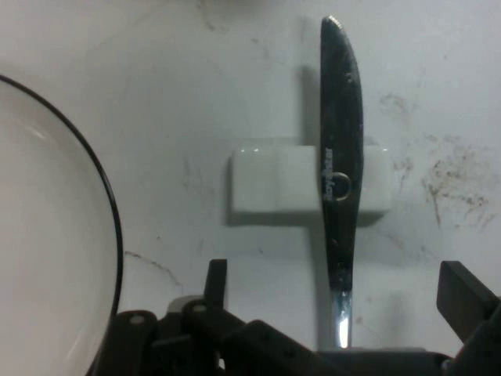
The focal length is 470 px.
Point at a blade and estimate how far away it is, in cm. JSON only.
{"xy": [341, 117], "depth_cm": 20.0}
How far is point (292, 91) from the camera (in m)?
0.23
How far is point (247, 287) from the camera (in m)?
0.22
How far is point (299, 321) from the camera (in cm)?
21.8
